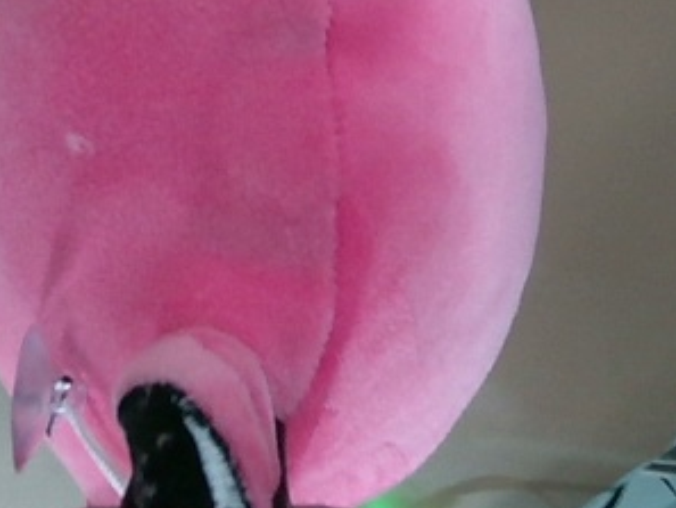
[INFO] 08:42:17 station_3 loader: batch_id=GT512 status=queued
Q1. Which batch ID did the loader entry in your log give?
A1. The loader entry gave the batch ID GT512.

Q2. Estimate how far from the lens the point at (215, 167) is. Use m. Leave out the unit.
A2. 0.16

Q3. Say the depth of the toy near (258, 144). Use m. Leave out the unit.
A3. 0.16

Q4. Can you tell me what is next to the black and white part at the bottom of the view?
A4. A clear suction cup is to the left of it, and pink plush fabric surrounds it.

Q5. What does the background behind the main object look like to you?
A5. A plain, greyish-brown surface

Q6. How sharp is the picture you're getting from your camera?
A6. It's rather soft and slightly blurry, with little fine detail.

